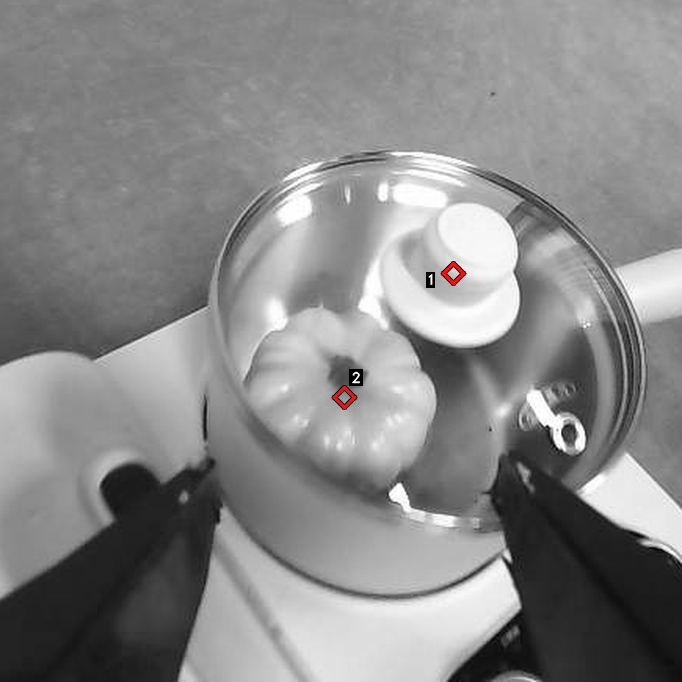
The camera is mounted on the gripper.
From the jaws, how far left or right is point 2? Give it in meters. Something like 0.007 meters left.
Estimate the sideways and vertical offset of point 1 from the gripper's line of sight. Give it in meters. Jog 0.029 meters right and 0.002 meters up.
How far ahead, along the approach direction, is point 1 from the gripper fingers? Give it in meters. 0.109 meters from the fingertips.
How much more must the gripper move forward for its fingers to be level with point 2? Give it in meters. Around 0.141 meters forward.
